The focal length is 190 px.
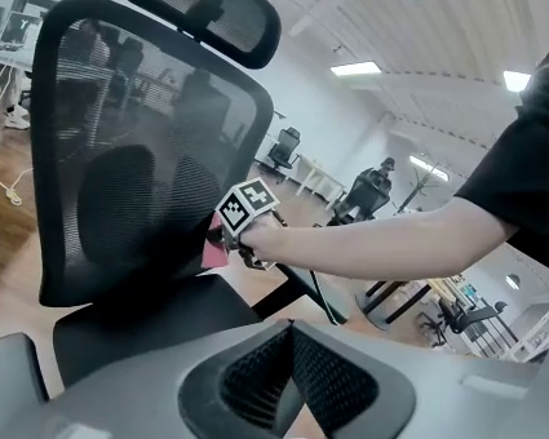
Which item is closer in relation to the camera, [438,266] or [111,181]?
[438,266]

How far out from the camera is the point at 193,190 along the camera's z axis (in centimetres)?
39.4

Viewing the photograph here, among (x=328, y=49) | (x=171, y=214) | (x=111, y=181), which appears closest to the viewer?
(x=111, y=181)

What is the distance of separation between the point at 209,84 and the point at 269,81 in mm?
3726

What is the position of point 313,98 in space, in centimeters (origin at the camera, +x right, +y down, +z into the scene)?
(74.3, -243.1, 354.7)

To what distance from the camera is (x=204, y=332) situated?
0.389m

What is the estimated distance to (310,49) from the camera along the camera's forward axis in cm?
302.9

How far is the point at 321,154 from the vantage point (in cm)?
419.7

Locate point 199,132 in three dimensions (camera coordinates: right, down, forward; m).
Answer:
(-0.150, -0.174, 0.364)

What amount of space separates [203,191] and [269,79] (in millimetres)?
3810

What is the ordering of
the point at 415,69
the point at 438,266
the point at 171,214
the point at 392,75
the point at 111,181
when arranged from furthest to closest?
the point at 392,75 → the point at 415,69 → the point at 171,214 → the point at 111,181 → the point at 438,266

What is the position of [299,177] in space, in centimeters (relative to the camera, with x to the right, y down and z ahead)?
(54.7, -95.2, 434.2)

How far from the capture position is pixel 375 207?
7.342 feet

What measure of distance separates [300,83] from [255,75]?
870 millimetres

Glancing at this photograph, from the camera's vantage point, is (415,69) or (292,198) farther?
(292,198)

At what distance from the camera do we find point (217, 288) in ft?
1.692

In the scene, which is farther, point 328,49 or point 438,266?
point 328,49

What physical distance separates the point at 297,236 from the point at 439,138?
453.9 centimetres

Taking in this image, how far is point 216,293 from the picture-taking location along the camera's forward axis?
0.499 metres

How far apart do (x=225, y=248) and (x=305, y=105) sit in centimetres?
399.8

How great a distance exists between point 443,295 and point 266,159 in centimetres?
363.9

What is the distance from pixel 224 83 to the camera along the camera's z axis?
1.181 ft

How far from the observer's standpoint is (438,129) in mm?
3015
